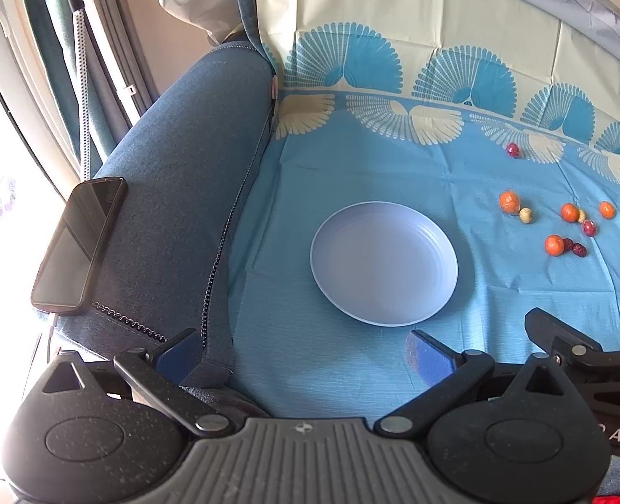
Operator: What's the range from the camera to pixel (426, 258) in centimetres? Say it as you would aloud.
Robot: forty-one centimetres
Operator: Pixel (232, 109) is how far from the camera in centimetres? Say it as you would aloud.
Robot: forty-six centimetres
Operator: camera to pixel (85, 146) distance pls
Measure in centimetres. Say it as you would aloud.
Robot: fifty-six centimetres
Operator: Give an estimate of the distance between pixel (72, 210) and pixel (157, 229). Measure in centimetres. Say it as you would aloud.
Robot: eleven centimetres
